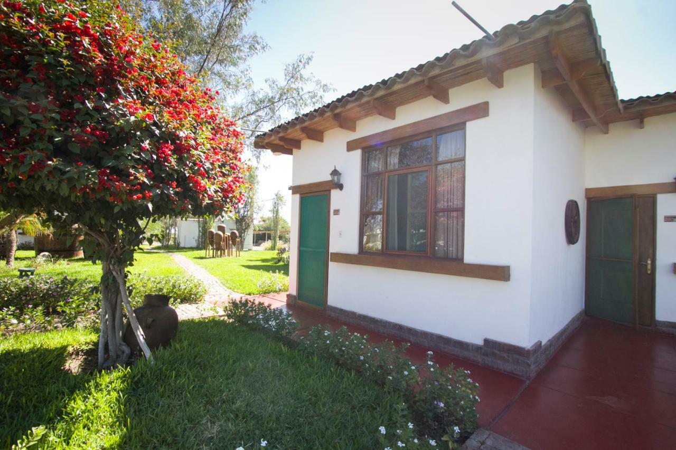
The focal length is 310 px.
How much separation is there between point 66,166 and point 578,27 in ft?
13.3

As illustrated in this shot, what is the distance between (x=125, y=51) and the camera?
251 cm

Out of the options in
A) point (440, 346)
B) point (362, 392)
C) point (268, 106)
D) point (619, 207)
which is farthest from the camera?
point (268, 106)

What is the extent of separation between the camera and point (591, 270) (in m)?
5.12

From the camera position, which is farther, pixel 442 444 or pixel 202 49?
pixel 202 49

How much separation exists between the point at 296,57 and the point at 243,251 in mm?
14877

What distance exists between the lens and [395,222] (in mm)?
4473

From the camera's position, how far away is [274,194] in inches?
965

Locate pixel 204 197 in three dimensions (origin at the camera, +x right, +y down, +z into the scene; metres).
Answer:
(-1.28, -0.26, 2.95)

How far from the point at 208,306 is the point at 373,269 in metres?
3.20

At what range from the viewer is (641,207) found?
4598mm

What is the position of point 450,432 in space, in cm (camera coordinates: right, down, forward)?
(75, 138, 206)

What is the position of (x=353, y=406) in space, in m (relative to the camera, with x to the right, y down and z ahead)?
(0.12, 1.41, 2.40)

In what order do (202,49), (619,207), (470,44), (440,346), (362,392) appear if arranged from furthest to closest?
(202,49)
(619,207)
(440,346)
(470,44)
(362,392)

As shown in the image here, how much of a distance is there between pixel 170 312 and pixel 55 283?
3089 millimetres

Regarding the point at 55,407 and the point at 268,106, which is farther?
the point at 268,106

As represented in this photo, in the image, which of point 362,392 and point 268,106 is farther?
point 268,106

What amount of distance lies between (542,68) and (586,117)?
5.36ft

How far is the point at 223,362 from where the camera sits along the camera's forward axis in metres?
2.94

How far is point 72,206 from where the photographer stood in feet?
8.71

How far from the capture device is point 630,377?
317 cm

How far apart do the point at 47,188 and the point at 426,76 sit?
3415 mm

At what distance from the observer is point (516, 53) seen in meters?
2.99
